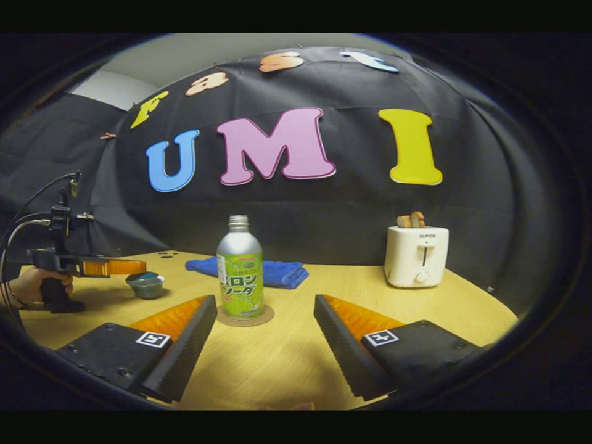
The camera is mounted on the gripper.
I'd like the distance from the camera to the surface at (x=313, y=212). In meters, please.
0.513 m
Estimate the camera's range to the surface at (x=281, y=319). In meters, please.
0.235 m
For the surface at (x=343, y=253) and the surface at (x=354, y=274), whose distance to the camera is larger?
The surface at (x=343, y=253)
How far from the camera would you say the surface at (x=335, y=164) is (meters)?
0.472 m
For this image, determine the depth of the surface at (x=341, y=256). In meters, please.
0.524 m
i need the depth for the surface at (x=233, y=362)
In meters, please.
0.127 m
